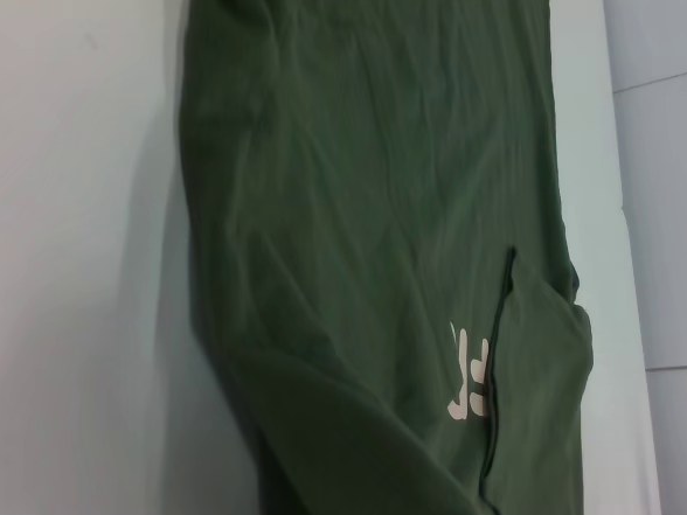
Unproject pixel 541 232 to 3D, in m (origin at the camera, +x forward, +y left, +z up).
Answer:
(0.553, -0.152, 0.019)

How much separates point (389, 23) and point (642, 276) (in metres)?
0.665

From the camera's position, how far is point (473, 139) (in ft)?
1.497

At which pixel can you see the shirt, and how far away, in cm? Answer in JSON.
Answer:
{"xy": [369, 215], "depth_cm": 31.5}

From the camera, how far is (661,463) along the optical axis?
859 millimetres

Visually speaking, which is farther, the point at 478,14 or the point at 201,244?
the point at 478,14

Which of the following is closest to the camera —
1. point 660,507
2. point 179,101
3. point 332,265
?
point 179,101

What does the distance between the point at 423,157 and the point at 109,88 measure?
210 mm

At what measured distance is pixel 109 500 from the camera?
0.180 m

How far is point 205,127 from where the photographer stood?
0.225m

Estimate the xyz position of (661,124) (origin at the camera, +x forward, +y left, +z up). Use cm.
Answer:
(95.2, -41.5, 17.4)

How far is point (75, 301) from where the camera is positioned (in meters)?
0.181

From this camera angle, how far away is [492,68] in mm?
517

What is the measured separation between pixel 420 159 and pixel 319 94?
0.100 metres

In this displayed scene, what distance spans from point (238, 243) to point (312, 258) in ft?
0.172

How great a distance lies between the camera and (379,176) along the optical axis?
13.00 inches

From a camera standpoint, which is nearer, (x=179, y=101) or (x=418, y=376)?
(x=179, y=101)

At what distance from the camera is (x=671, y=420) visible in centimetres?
86.5
